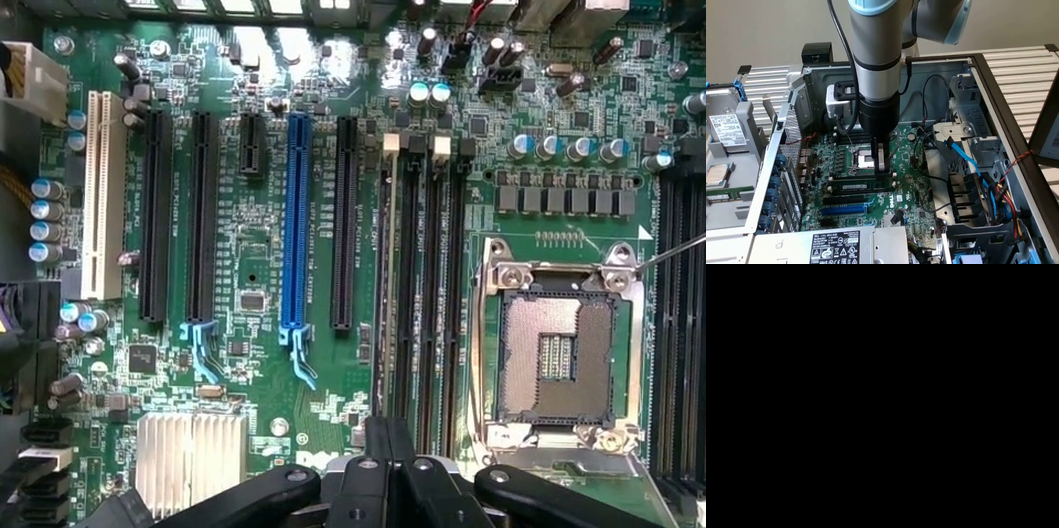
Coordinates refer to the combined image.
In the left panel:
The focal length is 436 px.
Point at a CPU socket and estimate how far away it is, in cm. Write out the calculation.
Pixel: (551, 356)
Opposite edges: (554, 423), (558, 291)
Apparent size = sqrt((558 - 554)^2 + (423 - 291)^2) = 132 px
True size: about 5.9 cm
Distance from the camera = focal length * true size / apparent size = 436 * 5.9 / 132 = 19.5 cm
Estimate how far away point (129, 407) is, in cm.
19.3
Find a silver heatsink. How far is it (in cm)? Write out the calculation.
Pixel: (190, 461)
Opposite edges: (136, 464), (246, 467)
Apparent size = sqrt((246 - 136)^2 + (467 - 464)^2) = 110 px
True size: about 4.7 cm
Distance from the camera = focal length * true size / apparent size = 436 * 4.7 / 110 = 18.6 cm
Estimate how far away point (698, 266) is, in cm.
19.0
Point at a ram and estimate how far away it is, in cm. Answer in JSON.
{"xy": [385, 285], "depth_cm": 19.2}
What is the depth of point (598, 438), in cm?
18.9
